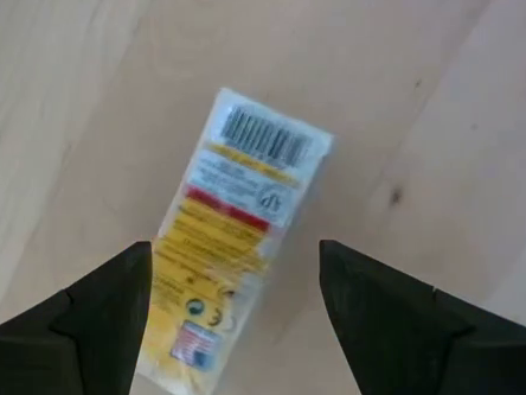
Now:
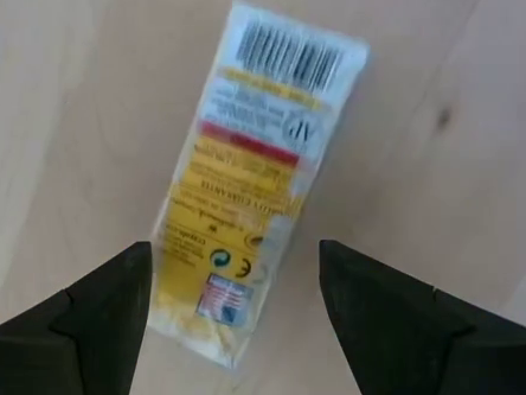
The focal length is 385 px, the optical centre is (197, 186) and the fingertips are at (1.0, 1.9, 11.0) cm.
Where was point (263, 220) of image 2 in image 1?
[235, 276]
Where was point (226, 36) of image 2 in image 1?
[213, 116]
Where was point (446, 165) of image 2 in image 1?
[397, 237]
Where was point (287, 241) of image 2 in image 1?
[255, 296]
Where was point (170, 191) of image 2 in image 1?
[155, 245]
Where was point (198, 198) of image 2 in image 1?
[179, 253]
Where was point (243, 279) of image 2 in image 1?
[214, 327]
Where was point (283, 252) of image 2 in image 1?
[252, 305]
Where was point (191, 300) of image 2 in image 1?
[166, 343]
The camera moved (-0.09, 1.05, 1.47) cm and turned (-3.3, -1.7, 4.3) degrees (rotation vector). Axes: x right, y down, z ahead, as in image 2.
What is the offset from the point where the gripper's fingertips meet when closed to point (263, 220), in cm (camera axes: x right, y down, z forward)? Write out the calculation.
In image 1: (235, 276)
Lens distortion: small
Without the rotation = (235, 276) rotated by (3.3, 1.7, -4.3) degrees = (252, 250)
Shift in y = 250 - 220 = 30 px
Pixels from centre = 250 - 186 = 64 px
Depth = (focal length * move down - pixels from centre * move ahead) / shift = (385 * 1.05 - 64 * 1.47) / 30 = (404.25 - 94.08) / 30 = 310.17 / 30 = 10.3 cm
Right of the camera = (x - centre x) * depth / focal length = (263 - 197) * 10.3 / 385 = 1.8 cm
Down from the camera = (y - centre y) * depth / focal length = (220 - 186) * 10.3 / 385 = 0.9 cm
From the fingertips = (right, down, depth) - fingertips = (1.8, 0.9, 10.3) - (1.0, 1.9, 11.0) = (0.8, -1.0, -0.7) cm
Would the fingertips close on that exact spot? maybe
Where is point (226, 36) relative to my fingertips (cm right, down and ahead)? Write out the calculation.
In image 1: (213, 116)
Lens distortion: small
Without the rotation = (213, 116) rotated by (3.3, 1.7, -4.3) degrees = (219, 91)
Shift in y = 91 - 36 = 55 px
Pixels from centre = 91 - 186 = -95 px
Depth = (focal length * move down - pixels from centre * move ahead) / shift = (385 * 1.05 - (-95) * 1.47) / 55 = (404.25 - (-139.65)) / 55 = 543.9 / 55 = 9.9 cm
Right of the camera = (x - centre x) * depth / focal length = (226 - 197) * 9.9 / 385 = 0.7 cm
Down from the camera = (y - centre y) * depth / focal length = (36 - 186) * 9.9 / 385 = -3.9 cm
From the fingertips = (right, down, depth) - fingertips = (0.7, -3.9, 9.9) - (1.0, 1.9, 11.0) = (-0.3, -5.8, -1.1) cm
Would the fingertips close on that exact spot? no
